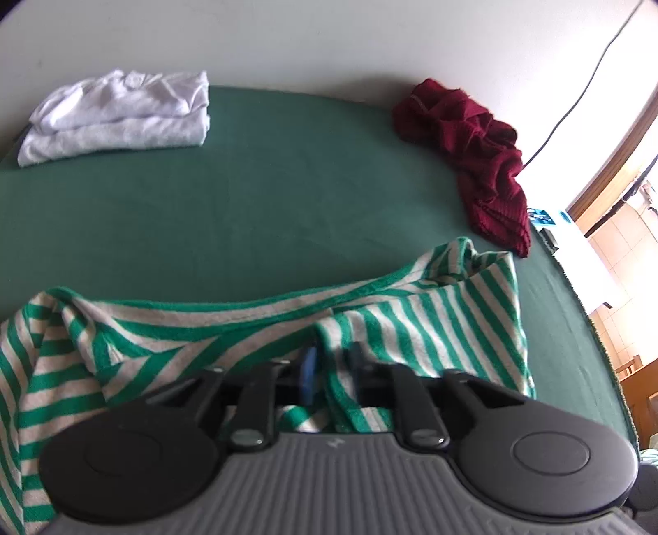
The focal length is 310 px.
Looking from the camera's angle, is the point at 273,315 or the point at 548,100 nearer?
the point at 273,315

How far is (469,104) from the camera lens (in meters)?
0.450

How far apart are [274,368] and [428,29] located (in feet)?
1.926

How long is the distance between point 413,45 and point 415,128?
176 mm

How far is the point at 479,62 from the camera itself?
0.471 metres

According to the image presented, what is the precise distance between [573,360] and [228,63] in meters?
0.639

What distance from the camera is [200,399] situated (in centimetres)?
7.4

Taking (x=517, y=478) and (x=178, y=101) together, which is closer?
(x=517, y=478)

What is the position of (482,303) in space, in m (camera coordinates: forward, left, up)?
(0.209, -0.105, -0.020)

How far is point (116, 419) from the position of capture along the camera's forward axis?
5.9 cm

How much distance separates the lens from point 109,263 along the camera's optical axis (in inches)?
7.14

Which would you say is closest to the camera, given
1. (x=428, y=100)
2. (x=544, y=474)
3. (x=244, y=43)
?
(x=544, y=474)

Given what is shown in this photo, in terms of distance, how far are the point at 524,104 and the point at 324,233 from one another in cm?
69.2

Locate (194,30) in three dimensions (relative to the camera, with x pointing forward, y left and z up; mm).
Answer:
(309, 216, 365)

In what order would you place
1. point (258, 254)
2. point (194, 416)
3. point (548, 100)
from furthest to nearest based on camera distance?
point (548, 100) → point (258, 254) → point (194, 416)

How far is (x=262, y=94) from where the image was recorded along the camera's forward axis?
413 mm

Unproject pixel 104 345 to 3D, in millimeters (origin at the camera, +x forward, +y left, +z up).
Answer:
(128, 128, -38)

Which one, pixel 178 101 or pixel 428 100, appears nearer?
pixel 178 101

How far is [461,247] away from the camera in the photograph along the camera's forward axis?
252 mm

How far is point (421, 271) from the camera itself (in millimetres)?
239

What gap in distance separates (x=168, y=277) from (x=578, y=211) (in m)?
1.556

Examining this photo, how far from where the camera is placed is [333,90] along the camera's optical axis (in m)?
0.476

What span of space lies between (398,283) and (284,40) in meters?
0.426
